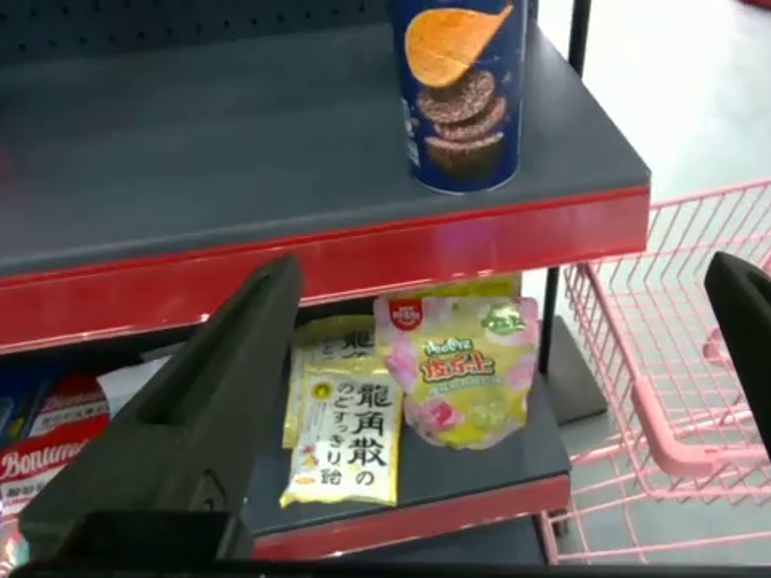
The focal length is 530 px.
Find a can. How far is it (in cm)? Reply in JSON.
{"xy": [460, 37], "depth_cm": 23.7}
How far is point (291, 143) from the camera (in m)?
0.347
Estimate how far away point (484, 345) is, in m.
0.551
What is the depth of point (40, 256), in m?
0.278
